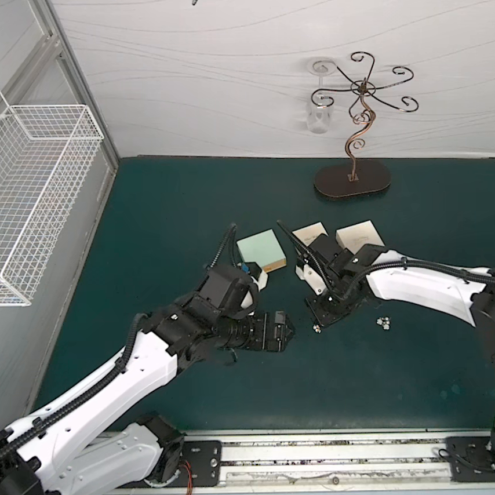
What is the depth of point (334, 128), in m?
1.07
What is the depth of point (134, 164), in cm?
123.8
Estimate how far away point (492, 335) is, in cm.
48.7
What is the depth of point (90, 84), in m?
1.07
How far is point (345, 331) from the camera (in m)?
0.92
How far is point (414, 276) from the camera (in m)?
0.59
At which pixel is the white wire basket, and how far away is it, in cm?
(37, 164), 78.2 cm
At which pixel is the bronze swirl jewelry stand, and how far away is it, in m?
(364, 104), 0.988 m
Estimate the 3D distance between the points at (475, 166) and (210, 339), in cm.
95.0
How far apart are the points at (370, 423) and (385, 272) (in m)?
0.36
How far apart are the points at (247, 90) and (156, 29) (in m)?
0.26
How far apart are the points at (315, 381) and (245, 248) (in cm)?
33.5
